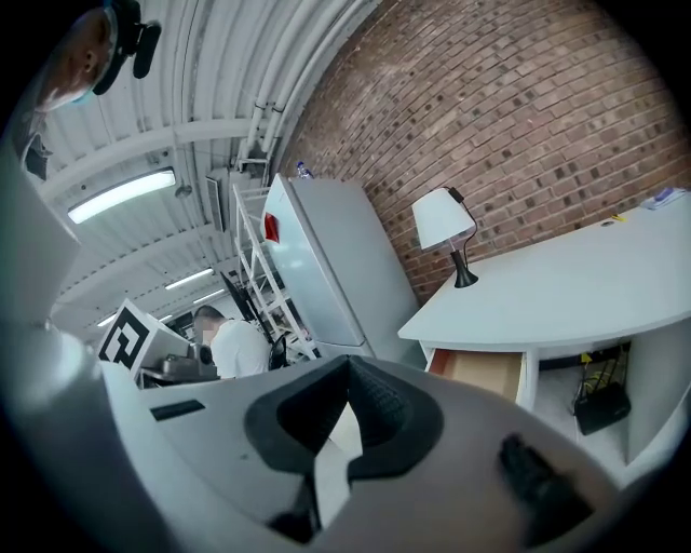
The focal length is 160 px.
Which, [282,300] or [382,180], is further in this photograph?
[282,300]

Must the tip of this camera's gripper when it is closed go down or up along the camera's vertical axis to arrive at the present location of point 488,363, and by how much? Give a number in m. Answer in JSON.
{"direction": "down", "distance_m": 0.237}

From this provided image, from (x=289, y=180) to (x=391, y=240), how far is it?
0.728 m

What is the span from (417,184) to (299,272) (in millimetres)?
816

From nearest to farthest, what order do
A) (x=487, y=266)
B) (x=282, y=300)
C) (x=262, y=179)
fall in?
(x=487, y=266), (x=282, y=300), (x=262, y=179)

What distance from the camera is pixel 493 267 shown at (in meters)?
0.551

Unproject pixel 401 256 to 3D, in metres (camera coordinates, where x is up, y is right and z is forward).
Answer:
(0.117, 0.357, 1.073)

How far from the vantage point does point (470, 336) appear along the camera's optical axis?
1.000ft

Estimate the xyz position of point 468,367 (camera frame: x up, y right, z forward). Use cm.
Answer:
(-32.1, 40.8, 43.7)

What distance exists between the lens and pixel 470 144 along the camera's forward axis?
54.6 centimetres

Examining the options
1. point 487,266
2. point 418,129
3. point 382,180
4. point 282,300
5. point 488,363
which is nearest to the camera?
point 488,363

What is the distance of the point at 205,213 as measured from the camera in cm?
216.7

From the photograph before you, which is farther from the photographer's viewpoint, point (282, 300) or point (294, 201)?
point (282, 300)

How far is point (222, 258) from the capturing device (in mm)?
3758

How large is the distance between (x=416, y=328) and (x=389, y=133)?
107.1 centimetres

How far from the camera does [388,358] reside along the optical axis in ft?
2.451

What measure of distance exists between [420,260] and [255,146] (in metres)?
1.933

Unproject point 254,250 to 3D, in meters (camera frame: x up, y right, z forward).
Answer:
(0.179, -0.711, 1.125)

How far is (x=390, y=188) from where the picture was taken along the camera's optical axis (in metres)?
0.948

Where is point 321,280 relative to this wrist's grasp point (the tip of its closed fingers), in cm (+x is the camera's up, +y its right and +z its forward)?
(2.5, -10.9, 58.1)

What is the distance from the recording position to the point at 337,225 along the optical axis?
78.7 centimetres

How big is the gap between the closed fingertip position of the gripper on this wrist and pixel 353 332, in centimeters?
60.0

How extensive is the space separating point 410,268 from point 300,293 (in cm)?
71.9

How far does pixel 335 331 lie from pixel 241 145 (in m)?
2.045

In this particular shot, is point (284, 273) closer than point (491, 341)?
No

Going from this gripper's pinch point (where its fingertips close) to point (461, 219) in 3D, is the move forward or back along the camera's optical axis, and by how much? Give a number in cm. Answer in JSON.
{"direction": "forward", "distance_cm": 35.9}

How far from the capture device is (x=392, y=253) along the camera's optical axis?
1.001 metres
